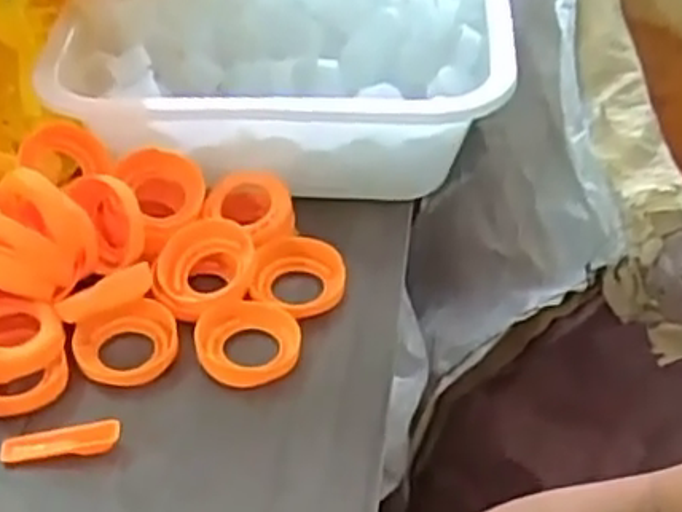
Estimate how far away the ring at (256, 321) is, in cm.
54.2
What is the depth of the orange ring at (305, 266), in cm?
57.3
